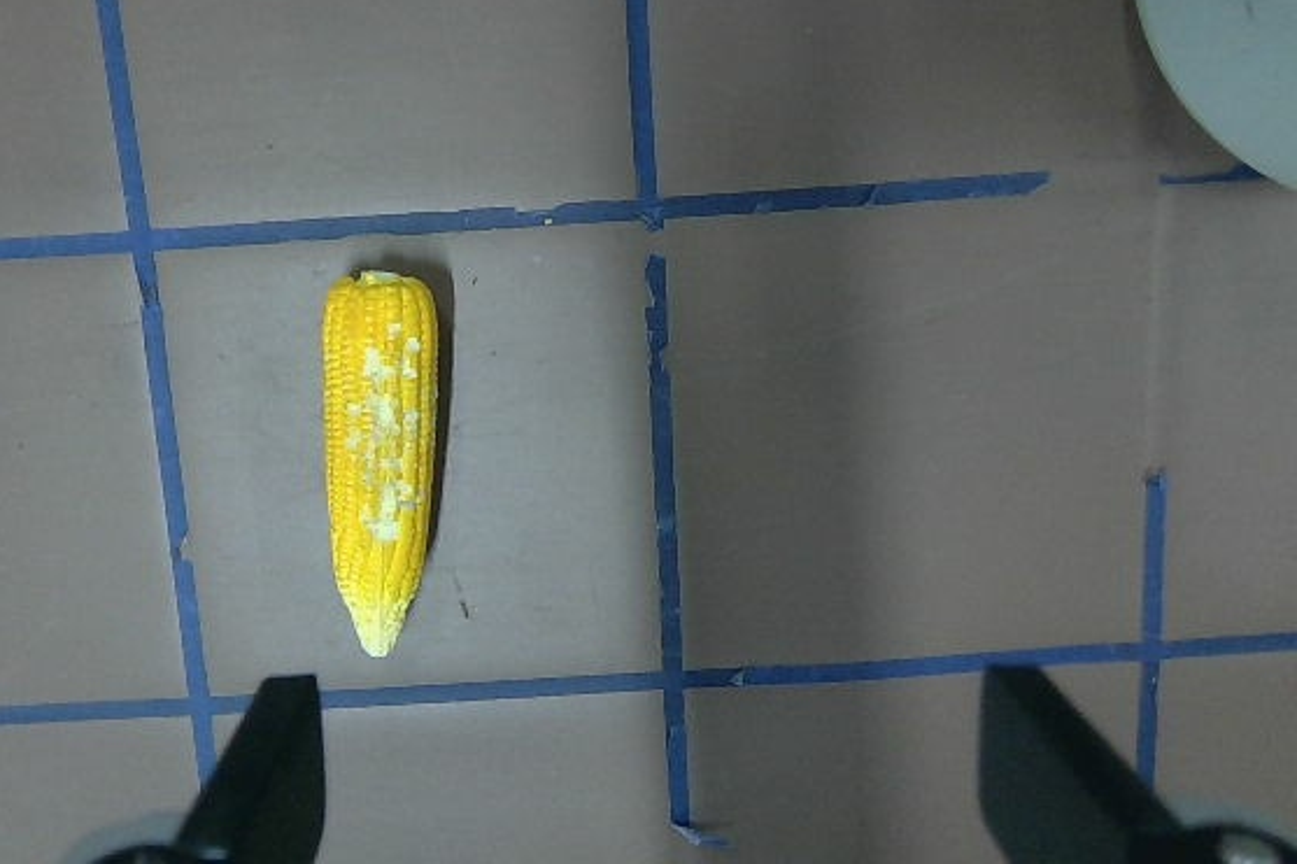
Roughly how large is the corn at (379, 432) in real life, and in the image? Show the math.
Physical size: about 18.2 cm
Opposite edges: (379, 273), (379, 655)
Apparent size = 655 - 273 = 382 px
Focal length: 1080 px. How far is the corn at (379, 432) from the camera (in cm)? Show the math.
Distance from the camera = focal length * physical size / apparent size = 1080 * 18.2 / 382 = 51.5 cm
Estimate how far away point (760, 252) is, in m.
0.506
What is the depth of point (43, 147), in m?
0.499
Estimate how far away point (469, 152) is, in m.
0.499
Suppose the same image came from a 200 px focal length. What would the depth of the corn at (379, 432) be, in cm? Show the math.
Distance from the camera = focal length * physical size / apparent size = 200 * 18.2 / 382 = 9.5 cm
